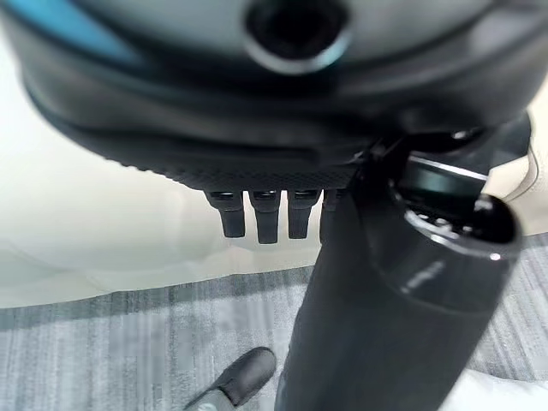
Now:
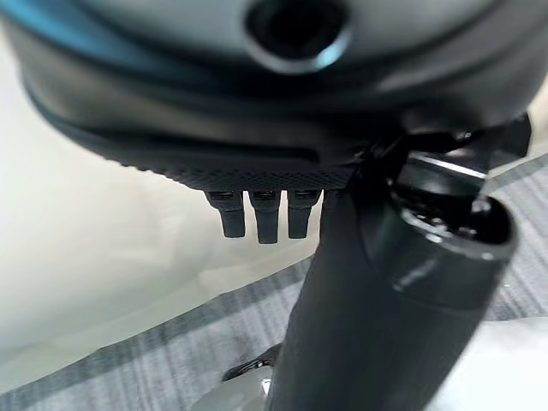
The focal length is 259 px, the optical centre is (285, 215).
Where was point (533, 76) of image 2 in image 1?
on the gripper
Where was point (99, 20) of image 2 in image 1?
on the gripper
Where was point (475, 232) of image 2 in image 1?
on the gripper
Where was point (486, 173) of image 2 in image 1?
on the gripper
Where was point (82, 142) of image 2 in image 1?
on the gripper
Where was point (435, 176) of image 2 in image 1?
moved
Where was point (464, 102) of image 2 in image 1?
on the gripper
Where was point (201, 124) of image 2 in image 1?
on the gripper
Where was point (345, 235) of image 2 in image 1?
on the gripper
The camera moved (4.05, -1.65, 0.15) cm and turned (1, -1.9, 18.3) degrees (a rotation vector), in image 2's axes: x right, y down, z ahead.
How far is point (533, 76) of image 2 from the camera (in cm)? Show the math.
Same point in image 1: it moves with the camera, so can't triangulate
Depth ≈ 5.7 cm
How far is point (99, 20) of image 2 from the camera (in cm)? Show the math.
Same point in image 1: it moves with the camera, so can't triangulate
Depth ≈ 4.5 cm
